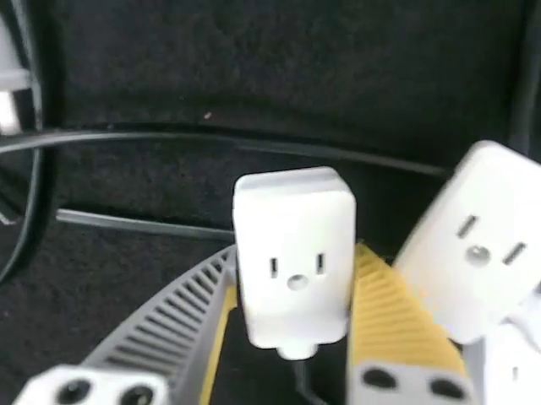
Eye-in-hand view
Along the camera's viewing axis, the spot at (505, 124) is 3.8 in out.
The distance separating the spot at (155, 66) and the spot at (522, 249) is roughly 3.7 in.
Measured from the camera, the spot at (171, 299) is 3.8 in away.
